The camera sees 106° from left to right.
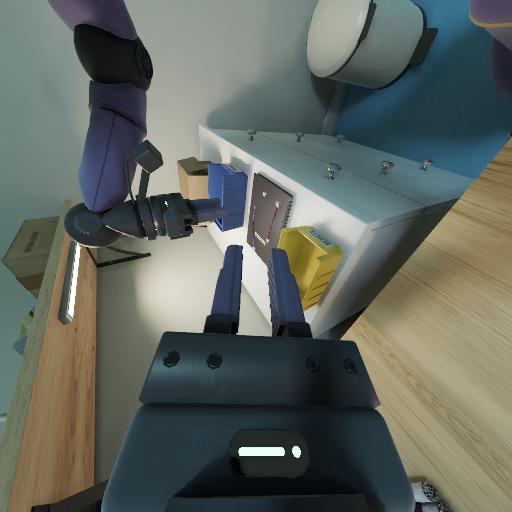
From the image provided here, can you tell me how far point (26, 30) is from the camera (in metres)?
0.47

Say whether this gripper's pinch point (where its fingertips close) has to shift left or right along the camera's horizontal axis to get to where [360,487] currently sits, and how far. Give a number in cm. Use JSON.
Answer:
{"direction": "right", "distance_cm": 2.4}

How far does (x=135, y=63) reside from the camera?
244 mm

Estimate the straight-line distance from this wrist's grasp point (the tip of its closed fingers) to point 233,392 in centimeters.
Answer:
8.5

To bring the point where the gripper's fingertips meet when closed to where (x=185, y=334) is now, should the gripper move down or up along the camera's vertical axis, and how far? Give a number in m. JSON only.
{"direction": "down", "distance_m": 0.027}

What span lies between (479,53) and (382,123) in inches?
12.21

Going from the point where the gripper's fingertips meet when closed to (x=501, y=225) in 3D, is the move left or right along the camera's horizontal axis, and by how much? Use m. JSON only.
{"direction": "right", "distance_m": 0.258}

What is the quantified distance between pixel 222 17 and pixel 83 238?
0.85m

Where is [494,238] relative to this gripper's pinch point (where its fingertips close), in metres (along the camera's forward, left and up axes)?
(0.079, -0.258, 0.019)

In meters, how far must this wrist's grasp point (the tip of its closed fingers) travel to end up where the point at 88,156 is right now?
0.27

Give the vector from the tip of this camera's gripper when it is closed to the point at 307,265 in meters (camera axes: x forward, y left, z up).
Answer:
(0.268, -0.106, -0.020)

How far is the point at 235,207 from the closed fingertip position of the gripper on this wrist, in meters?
0.45

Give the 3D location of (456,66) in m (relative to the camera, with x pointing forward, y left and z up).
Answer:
(0.677, -0.702, 0.663)

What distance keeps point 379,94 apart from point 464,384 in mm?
1146

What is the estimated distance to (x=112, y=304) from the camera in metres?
0.64

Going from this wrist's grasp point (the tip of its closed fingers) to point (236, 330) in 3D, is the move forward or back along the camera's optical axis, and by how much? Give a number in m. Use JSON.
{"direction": "back", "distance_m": 0.044}

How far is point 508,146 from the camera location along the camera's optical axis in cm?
18.7

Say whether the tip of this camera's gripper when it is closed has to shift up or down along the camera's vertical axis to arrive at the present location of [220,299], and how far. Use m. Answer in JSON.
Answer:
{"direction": "down", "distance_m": 0.020}

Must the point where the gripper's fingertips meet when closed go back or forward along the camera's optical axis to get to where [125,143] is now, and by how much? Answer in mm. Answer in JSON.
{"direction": "forward", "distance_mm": 133}

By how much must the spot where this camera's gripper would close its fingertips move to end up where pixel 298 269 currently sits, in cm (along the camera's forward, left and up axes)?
(29.7, -9.4, -3.0)
